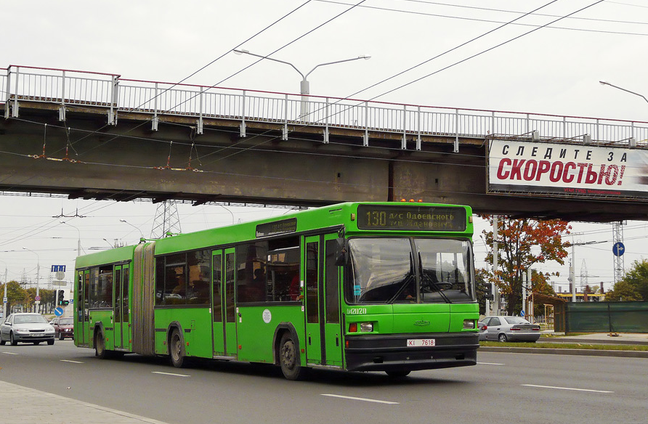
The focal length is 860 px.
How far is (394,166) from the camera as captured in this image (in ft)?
98.1

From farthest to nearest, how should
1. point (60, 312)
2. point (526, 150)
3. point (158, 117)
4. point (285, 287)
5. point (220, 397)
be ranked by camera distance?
point (60, 312), point (526, 150), point (158, 117), point (285, 287), point (220, 397)

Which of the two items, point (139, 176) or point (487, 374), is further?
point (139, 176)

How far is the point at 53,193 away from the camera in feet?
90.0

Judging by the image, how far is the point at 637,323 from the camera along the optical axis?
1683 inches

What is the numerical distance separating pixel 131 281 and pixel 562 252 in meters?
35.1

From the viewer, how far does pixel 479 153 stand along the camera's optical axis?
1200 inches

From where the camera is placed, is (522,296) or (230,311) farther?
(522,296)

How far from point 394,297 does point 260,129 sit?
14.1m

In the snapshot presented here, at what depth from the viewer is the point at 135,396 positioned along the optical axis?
43.9 feet

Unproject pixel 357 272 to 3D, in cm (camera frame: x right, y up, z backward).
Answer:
(54, -97, -1366)

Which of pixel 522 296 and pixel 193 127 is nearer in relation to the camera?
pixel 193 127

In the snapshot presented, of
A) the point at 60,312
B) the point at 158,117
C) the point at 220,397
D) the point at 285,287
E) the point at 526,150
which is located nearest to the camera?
the point at 220,397

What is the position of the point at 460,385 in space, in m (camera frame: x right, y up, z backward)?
(2.22, -2.82, -13.95)

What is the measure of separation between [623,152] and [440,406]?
23.5 meters

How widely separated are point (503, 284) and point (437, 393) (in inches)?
1612

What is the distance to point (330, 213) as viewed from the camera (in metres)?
14.4

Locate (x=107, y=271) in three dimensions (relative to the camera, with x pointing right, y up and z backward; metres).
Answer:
(-6.19, -1.69, -24.48)

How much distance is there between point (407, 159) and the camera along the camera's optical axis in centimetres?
3000

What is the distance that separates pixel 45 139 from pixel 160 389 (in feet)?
42.6

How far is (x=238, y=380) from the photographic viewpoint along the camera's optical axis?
53.0ft

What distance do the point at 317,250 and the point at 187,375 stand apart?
491 cm

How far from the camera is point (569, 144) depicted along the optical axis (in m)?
30.9
